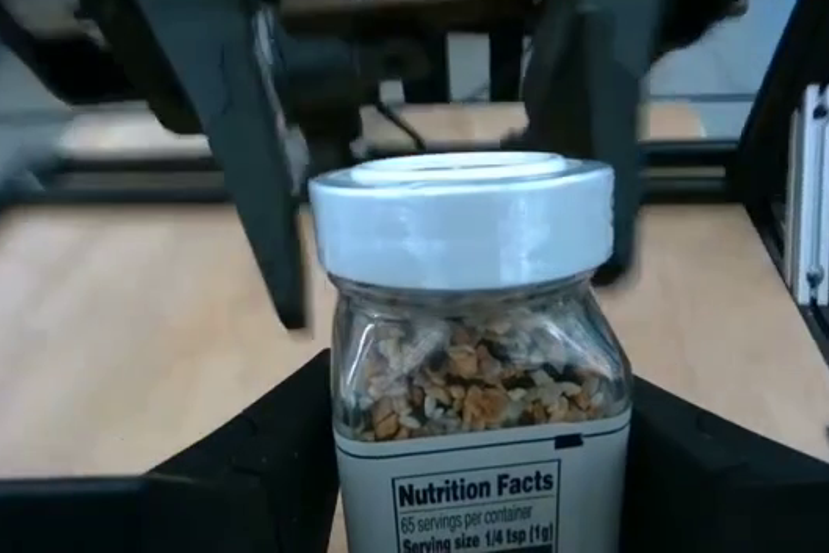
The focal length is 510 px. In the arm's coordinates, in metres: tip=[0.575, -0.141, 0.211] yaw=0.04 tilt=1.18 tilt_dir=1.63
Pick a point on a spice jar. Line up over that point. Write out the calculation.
Spice jar: pixel (470, 379)
Going straight down, the gripper lands at: (450, 364)
Gap right in the picture ≈ 0.000 m
Gap up in the picture ≈ -0.028 m
Picture right, in the arm's axes = (cos(yaw), sin(yaw)) = (cos(0.04), sin(0.04)) = (0.999, 0.040)
Picture up, in the arm's axes = (-sin(yaw), cos(yaw)) = (-0.040, 0.999)
Move = gap right · picture right + gap up · picture up = 0.000 · (0.999, 0.040) + (-0.028) · (-0.040, 0.999) = (0.001, -0.028) m
Goal = tip + move = (0.575, -0.141) + (0.001, -0.028) = (0.576, -0.169) m
Length of the move = √(0.001² + (-0.028)²) = 0.028 m
Already lined up (within 0.02 m)? 0.028 ≥ 0.02, so no
